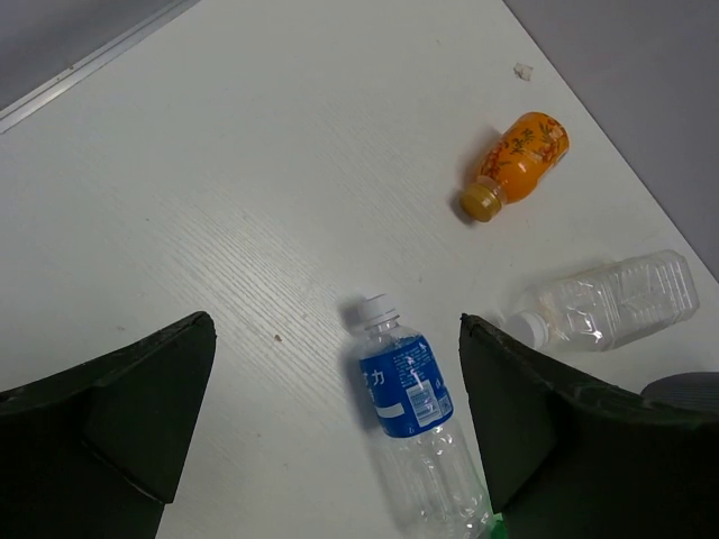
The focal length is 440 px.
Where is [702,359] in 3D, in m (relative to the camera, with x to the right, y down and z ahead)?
(0.486, 0.119, 0.602)

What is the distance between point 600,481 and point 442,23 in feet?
1.76

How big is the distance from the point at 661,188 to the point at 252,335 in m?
0.58

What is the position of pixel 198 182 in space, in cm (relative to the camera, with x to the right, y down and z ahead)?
(-12.6, -7.6, 36.4)

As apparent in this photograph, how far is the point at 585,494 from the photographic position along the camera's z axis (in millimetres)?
67

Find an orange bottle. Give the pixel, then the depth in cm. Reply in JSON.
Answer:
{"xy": [519, 161], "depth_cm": 43.0}

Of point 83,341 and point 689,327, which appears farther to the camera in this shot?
point 689,327

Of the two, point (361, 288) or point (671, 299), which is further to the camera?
point (671, 299)

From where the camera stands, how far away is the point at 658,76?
499 mm

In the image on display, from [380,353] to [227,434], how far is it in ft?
0.45

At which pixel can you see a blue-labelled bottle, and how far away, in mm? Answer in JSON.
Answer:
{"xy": [410, 393], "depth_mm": 350}

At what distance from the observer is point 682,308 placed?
0.47 m

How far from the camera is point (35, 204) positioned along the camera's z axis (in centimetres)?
31.6

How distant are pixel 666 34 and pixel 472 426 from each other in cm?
46.3

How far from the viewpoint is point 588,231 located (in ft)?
1.78

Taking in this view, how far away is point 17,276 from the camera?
0.31 m

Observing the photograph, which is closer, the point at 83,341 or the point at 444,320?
the point at 83,341

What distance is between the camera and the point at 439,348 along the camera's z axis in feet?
1.43

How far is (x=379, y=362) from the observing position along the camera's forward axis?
35.8cm

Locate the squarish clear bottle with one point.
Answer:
(612, 301)
